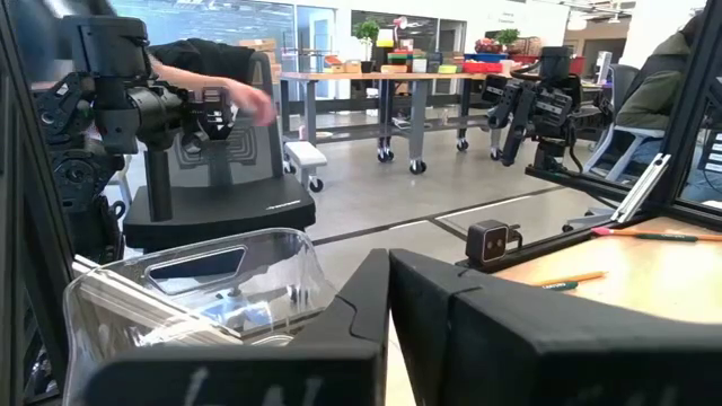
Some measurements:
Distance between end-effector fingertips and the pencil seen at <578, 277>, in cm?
approximately 43.3 cm

